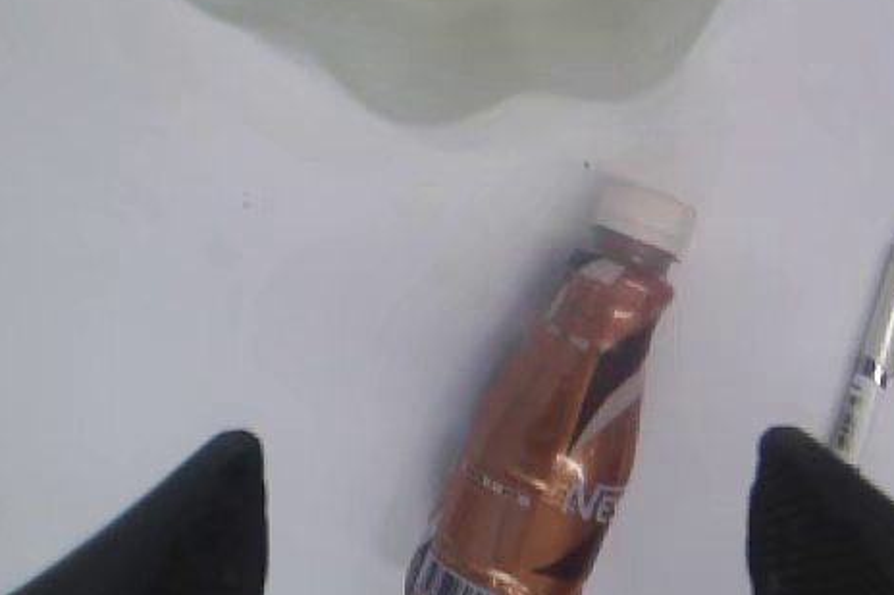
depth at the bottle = 30 centimetres
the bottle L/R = right
